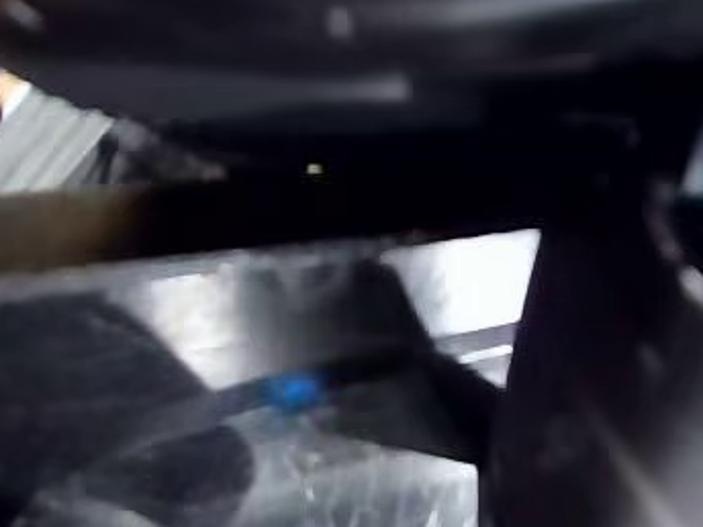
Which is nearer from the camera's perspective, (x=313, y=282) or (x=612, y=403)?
(x=612, y=403)

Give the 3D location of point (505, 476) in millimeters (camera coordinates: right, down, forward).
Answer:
(19, 26, 71)

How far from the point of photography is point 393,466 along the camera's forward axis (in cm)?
9.6

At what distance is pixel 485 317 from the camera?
0.087m

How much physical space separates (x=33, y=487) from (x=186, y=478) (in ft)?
0.064

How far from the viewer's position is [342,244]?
0.072 meters

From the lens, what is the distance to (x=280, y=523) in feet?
0.307

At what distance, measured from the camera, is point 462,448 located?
9.6 cm

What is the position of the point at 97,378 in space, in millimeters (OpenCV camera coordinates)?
(-31, 15, 76)

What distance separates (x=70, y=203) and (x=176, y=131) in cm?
1.3

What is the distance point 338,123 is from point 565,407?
0.036 metres

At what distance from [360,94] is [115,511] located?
6.7 cm

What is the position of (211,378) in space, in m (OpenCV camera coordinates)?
(-0.019, 0.016, 0.082)

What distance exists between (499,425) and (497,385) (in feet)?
0.075

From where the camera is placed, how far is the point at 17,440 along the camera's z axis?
77 millimetres

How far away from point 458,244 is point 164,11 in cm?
4.3

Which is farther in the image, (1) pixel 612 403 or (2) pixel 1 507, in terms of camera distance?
(2) pixel 1 507

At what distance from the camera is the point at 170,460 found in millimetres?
86

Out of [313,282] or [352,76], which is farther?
[313,282]

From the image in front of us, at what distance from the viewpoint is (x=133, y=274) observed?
0.063m

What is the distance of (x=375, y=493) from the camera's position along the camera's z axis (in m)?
0.097
